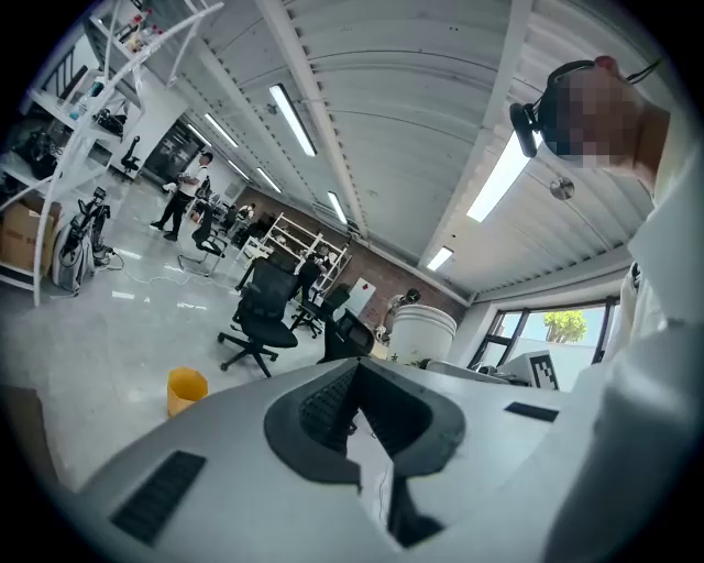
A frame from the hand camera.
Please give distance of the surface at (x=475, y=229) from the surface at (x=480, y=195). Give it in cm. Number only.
122.7
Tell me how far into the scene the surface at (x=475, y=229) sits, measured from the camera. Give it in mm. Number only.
2224
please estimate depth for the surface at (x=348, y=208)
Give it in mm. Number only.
4344
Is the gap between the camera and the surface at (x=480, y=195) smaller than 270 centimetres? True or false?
true
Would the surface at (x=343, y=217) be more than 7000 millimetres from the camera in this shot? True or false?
false
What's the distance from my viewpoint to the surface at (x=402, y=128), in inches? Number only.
58.0
